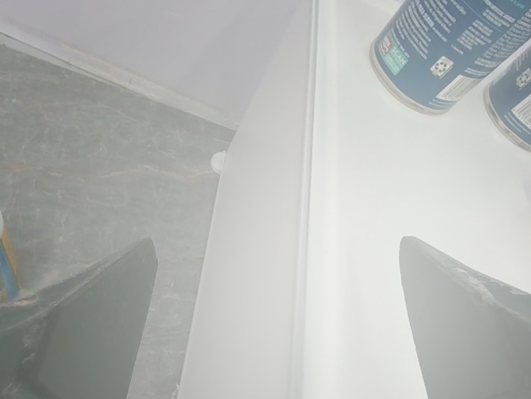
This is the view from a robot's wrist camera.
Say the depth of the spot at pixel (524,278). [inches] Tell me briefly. About 10.5 in.
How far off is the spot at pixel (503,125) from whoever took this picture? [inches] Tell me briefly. Estimated at 13.7 in.
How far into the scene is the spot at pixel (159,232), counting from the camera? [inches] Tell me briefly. It's 20.5 in away.
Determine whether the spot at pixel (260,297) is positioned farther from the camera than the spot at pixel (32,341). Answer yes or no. Yes.
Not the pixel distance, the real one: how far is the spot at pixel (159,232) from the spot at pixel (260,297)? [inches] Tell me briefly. My estimate is 11.7 in.
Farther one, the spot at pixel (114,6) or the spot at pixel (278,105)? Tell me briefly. That would be the spot at pixel (114,6).
